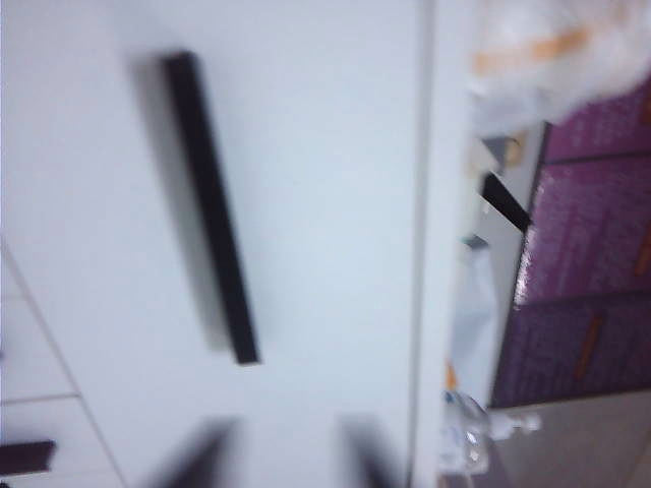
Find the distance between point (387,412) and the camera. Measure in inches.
Depth: 11.3in.
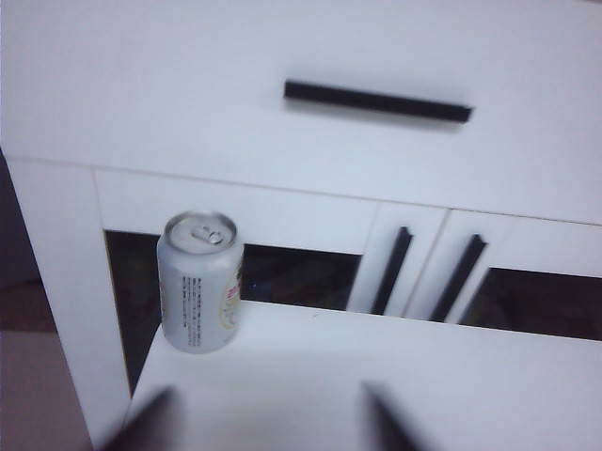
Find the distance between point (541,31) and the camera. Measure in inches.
Depth: 12.2in.
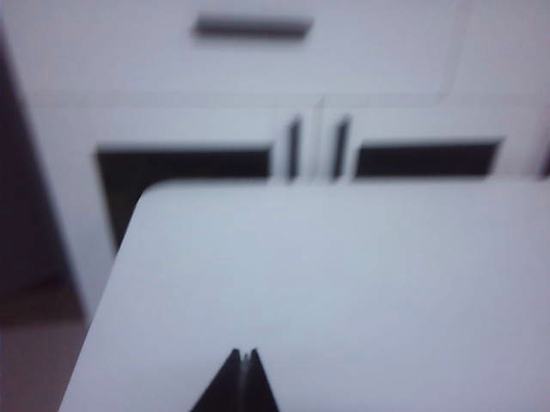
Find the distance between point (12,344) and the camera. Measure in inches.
Depth: 49.5in.
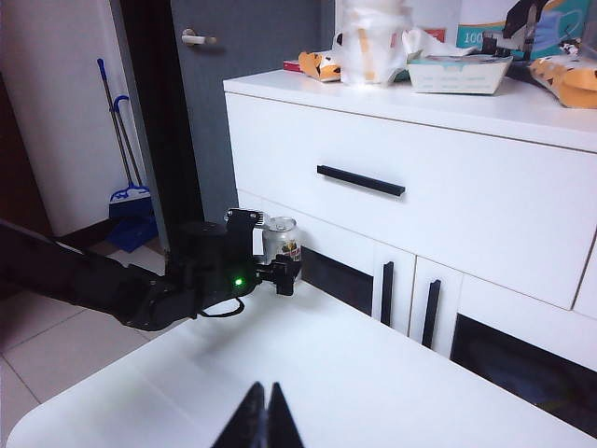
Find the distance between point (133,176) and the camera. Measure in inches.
Depth: 95.9in.
